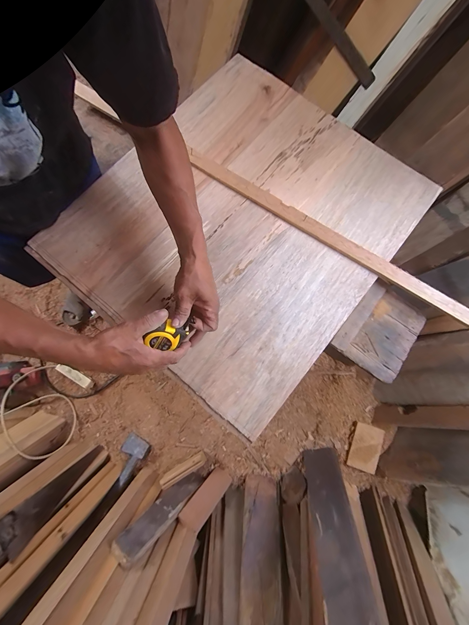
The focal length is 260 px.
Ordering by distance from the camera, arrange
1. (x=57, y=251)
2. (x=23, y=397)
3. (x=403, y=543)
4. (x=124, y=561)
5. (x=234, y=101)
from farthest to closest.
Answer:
(x=23, y=397) > (x=403, y=543) > (x=124, y=561) > (x=234, y=101) > (x=57, y=251)

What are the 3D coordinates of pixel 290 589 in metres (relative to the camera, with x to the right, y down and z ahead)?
(0.168, 0.832, 0.772)

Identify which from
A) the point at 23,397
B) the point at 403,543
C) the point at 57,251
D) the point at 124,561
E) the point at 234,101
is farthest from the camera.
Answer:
the point at 23,397

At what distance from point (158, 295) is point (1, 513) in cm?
78.6

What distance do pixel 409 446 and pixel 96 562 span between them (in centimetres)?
103.4

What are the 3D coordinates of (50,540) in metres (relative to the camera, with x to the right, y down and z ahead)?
(-0.508, 0.631, 0.710)

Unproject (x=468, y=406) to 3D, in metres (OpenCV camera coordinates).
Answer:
(0.719, 0.289, 0.789)

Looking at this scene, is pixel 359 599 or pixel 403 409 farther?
pixel 403 409

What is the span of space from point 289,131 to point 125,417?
46.78 inches

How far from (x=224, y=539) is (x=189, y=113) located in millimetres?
1279

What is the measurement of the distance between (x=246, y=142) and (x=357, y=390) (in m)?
0.960

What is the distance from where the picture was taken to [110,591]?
25.42 inches

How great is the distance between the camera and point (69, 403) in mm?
1109

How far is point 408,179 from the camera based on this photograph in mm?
611

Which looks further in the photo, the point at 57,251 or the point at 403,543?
the point at 403,543

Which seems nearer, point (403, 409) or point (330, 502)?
point (330, 502)

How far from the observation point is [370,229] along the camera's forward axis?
1.903ft

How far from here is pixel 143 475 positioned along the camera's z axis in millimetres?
993

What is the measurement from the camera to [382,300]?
571mm

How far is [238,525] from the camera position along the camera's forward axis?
0.889 meters

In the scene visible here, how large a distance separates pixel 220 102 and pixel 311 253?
0.443 meters

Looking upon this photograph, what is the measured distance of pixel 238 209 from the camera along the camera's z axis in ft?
1.892

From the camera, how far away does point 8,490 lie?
2.581 feet
